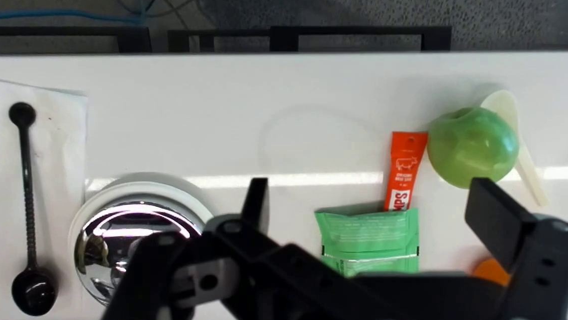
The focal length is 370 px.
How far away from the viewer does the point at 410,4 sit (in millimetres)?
1102

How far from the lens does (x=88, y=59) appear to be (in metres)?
0.324

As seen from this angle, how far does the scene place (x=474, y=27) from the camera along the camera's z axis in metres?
1.128

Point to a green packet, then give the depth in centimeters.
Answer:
(370,239), 35.3 centimeters

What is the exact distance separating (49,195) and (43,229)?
0.125ft

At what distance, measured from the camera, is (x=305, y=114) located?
34.2 cm

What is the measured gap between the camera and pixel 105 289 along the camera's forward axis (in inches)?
14.39

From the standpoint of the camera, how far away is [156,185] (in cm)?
35.0

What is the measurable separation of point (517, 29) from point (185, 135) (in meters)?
1.207

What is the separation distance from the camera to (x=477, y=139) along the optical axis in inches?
11.31

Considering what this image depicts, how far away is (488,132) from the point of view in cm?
28.7

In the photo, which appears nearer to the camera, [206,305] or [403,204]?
[403,204]

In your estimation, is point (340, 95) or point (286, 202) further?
point (286, 202)

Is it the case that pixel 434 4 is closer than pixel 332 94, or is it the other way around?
pixel 332 94

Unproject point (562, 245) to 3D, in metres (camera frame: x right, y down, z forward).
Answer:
(0.080, 0.025, 0.104)

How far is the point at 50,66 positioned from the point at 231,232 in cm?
29.9

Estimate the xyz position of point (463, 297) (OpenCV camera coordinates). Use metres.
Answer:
(0.043, 0.033, 0.087)

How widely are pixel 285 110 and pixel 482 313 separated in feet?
0.899
